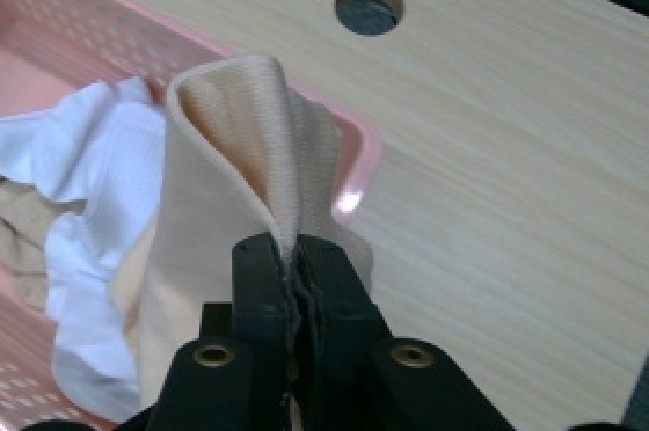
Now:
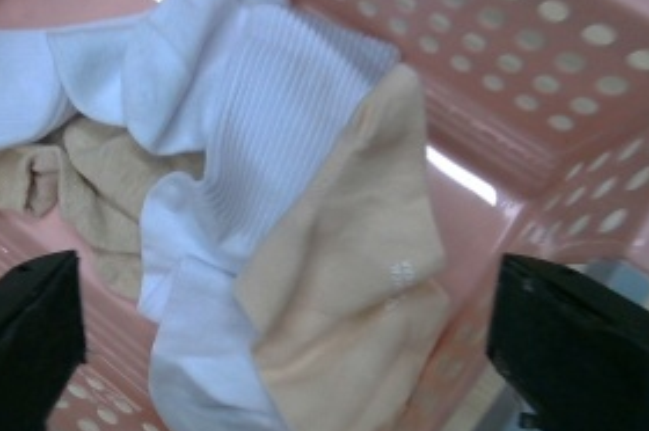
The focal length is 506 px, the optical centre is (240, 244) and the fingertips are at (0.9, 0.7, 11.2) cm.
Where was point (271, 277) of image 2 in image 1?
[130, 277]
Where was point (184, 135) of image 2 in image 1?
[75, 189]
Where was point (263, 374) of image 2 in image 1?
[131, 351]
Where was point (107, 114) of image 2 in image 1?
[22, 177]
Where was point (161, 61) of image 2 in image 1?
[57, 140]
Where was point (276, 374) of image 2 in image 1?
[141, 349]
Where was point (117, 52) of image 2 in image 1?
[28, 135]
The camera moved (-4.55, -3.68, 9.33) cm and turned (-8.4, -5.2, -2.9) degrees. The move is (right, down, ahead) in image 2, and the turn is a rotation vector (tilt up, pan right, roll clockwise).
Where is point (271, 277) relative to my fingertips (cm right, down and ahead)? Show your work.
Same point in image 1: (130, 277)
Lens distortion: small
With the camera's turn undone = (130, 277) rotated by (8.4, 5.2, 2.9) degrees = (178, 198)
Parallax in x = 178 − 271 = -93 px
Pixels from centre = 178 − 240 = -62 px
Depth = (focal length × move right − pixels from centre × move ahead) / parallax = (506 × (-4.55) − (-62) × 9.33) / (-93) = (-2302.3 − (-578.46)) / (-93) = -1723.84 / (-93) = 18.5 cm
Right of the camera = (x − centre x) × depth / focal length = (271 − 240) × 18.5 / 506 = 1.1 cm
Down from the camera = (y − centre y) × depth / focal length = (277 − 244) × 18.5 / 506 = 1.2 cm
Offset = (right, down, depth) − fingertips = (1.1, 1.2, 18.5) − (0.9, 0.7, 11.2) = (0.2, 0.5, 7.3) cm
Between the fingers? no
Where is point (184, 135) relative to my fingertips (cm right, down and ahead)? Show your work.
Same point in image 1: (75, 189)
Lens distortion: small
With the camera's turn undone = (75, 189) rotated by (8.4, 5.2, 2.9) degrees = (126, 107)
Parallax in x = 126 − 184 = -58 px
Pixels from centre = 126 − 240 = -114 px
Depth = (focal length × move right − pixels from centre × move ahead) / parallax = (506 × (-4.55) − (-114) × 9.33) / (-58) = (-2302.3 − (-1063.62)) / (-58) = -1238.68 / (-58) = 21.4 cm
Right of the camera = (x − centre x) × depth / focal length = (184 − 240) × 21.4 / 506 = -2.4 cm
Down from the camera = (y − centre y) × depth / focal length = (135 − 244) × 21.4 / 506 = -4.6 cm
Offset = (right, down, depth) − fingertips = (-2.4, -4.6, 21.4) − (0.9, 0.7, 11.2) = (-3.3, -5.3, 10.2) cm
Between the fingers? no
